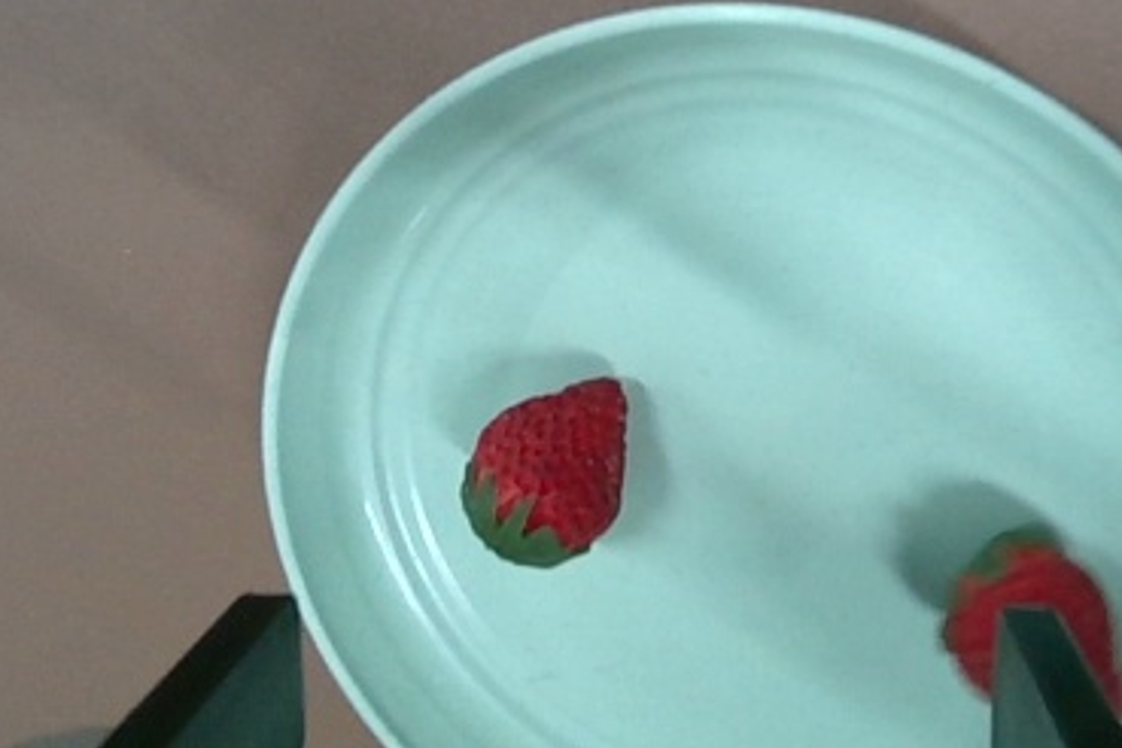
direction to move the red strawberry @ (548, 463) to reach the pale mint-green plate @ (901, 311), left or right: right
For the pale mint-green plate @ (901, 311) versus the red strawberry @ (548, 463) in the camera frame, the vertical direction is up.
